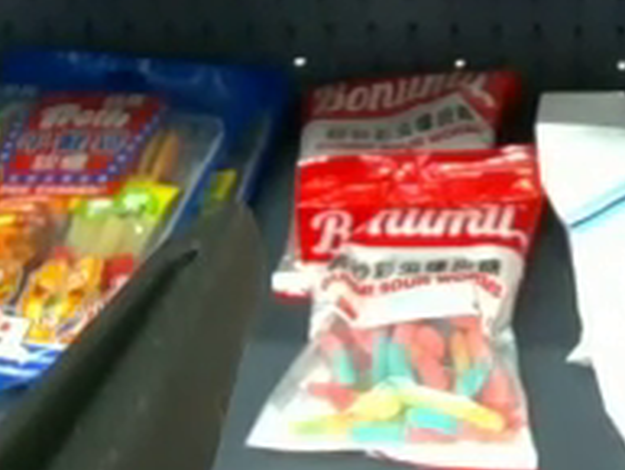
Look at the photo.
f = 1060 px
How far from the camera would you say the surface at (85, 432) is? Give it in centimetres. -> 9.7 cm, roughly.
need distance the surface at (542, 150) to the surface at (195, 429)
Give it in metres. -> I get 0.376 m.
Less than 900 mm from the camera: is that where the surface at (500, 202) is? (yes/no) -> yes
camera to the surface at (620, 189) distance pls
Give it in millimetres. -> Roughly 445 mm.
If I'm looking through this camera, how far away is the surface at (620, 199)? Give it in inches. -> It's 17.5 in away.
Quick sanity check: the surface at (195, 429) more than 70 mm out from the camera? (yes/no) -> yes
